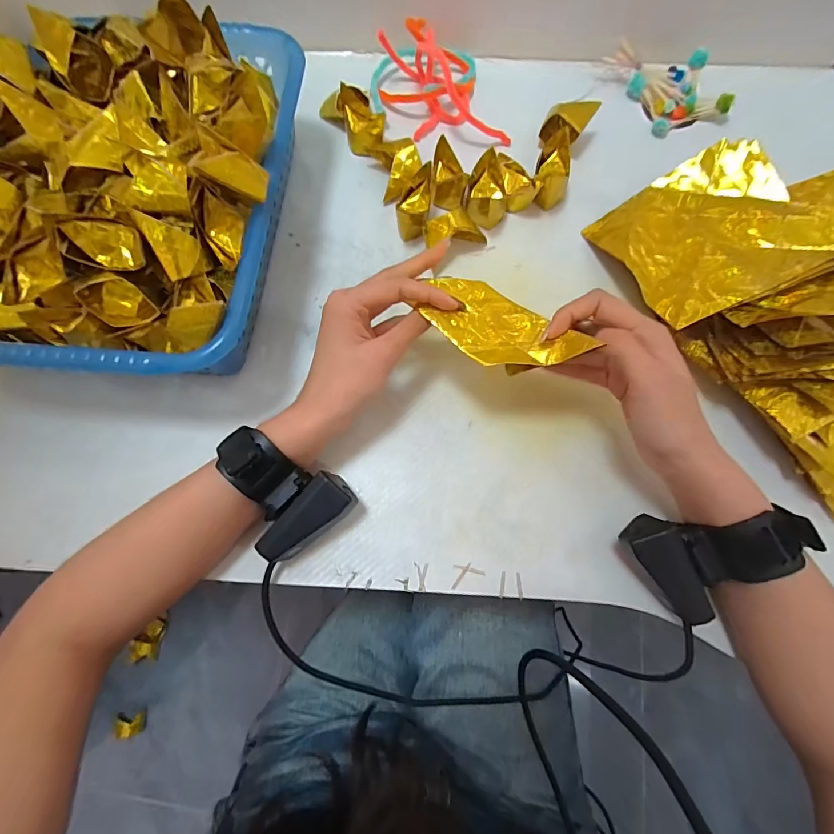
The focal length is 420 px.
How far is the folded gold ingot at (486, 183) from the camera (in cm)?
39.6
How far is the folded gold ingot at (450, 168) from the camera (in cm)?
39.8
